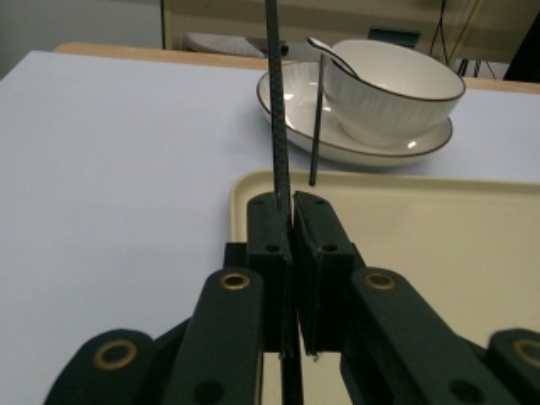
Give me the width of the bowl located at 394,103, please.

around 10.1cm

camera to the bowl located at 394,103 distance pls

around 26.9cm

